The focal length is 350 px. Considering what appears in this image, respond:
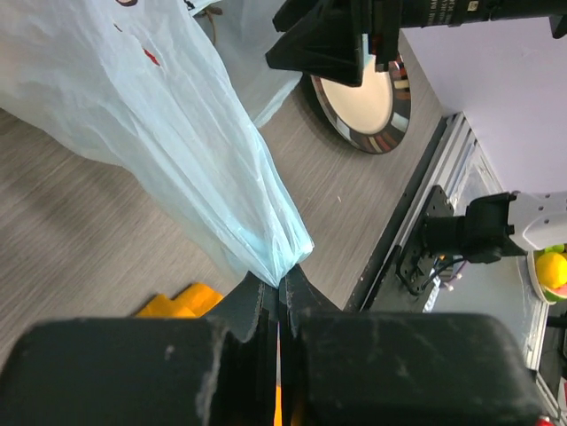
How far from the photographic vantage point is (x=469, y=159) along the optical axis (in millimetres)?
709

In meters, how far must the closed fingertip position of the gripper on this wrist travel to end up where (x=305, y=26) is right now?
0.177

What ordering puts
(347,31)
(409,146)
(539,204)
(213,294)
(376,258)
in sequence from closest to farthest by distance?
(347,31) → (213,294) → (539,204) → (376,258) → (409,146)

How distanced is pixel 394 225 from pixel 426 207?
0.264 ft

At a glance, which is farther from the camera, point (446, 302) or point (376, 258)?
point (446, 302)

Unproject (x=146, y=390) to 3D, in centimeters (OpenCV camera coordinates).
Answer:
(-1.2, 1.5, 3.0)

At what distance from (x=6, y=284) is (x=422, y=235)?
52.3cm

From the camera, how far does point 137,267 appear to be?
30.0cm

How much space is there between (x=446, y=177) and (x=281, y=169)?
0.385 metres

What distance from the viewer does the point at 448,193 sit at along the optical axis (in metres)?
0.638

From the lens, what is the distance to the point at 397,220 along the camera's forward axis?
55.2cm

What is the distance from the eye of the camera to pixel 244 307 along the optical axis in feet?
0.286

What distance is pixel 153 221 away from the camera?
313 millimetres

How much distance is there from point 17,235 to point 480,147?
0.809 metres

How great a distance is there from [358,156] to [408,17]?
287 mm

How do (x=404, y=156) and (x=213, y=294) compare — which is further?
(x=404, y=156)

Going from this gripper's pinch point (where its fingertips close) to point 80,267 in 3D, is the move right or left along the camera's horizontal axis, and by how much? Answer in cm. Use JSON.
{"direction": "left", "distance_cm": 15.9}

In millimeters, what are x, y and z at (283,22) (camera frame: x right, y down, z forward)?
(0, -159, 287)

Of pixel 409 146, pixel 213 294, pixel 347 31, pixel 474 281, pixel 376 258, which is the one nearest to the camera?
pixel 347 31

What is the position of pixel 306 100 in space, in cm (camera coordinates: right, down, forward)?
(2.8, -14.6, 44.6)

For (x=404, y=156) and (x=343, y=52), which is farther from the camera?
(x=404, y=156)

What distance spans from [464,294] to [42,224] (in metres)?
0.659

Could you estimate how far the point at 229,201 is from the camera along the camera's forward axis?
11.9 centimetres

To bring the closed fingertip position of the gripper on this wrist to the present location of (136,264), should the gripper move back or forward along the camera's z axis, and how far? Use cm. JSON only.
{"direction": "forward", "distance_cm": 15.1}

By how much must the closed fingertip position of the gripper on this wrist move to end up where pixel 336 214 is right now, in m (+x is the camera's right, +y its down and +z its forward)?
(0.071, -0.019, 0.309)

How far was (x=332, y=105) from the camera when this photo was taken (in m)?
0.457

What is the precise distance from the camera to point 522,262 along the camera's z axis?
2.725 ft
